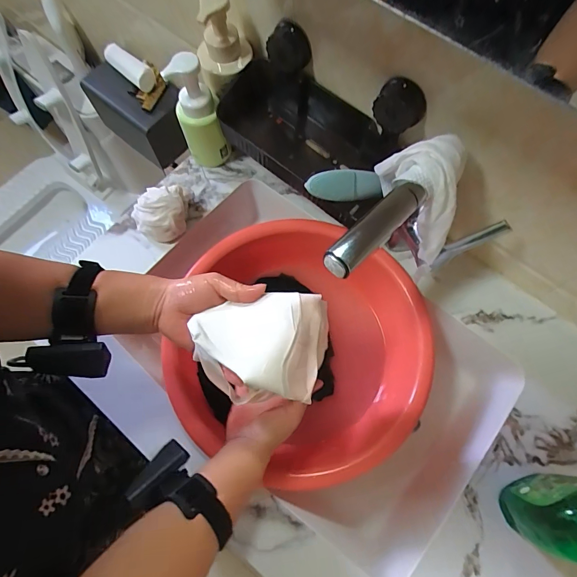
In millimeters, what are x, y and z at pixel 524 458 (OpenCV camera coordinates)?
(292, 211, 464)

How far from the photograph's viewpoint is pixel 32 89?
1.11 metres

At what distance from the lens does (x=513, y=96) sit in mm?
355

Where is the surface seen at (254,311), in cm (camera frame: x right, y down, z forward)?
(-3.6, 2.4, 38.9)

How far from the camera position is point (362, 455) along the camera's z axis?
46.6 cm

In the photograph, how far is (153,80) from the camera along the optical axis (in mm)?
759

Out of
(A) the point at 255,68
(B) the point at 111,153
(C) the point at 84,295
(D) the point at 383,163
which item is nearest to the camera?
(C) the point at 84,295

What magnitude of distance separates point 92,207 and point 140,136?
746mm

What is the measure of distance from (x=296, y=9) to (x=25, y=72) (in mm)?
968

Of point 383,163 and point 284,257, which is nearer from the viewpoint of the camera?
point 383,163

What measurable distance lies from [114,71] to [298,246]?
2.043ft

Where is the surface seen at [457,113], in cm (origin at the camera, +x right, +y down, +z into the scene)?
(18.7, -19.4, 41.5)

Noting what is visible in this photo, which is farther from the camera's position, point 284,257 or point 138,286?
point 284,257

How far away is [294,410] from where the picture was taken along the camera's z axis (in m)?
0.44

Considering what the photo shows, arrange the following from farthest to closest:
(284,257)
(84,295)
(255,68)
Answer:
1. (284,257)
2. (255,68)
3. (84,295)

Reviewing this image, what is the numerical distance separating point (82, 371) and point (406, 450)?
46.4 centimetres

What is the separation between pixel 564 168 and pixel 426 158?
0.423 feet

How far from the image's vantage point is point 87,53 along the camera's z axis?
3.269 feet

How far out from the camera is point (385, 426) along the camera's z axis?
1.592 feet

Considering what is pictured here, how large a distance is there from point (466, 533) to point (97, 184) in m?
1.42

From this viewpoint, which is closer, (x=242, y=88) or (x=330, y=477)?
(x=330, y=477)

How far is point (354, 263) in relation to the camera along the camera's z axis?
0.32m

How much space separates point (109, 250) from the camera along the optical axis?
0.60 metres
